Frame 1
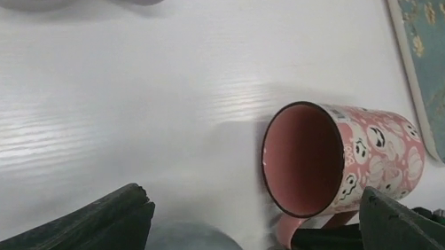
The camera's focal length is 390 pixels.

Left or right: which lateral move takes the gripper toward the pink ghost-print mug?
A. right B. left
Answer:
A. right
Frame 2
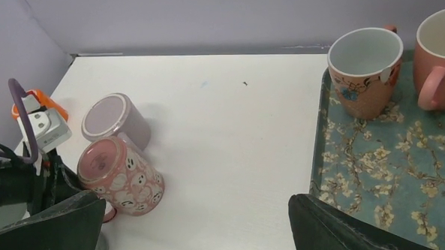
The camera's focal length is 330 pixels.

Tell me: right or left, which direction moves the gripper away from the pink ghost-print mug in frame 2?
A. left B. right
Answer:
B. right
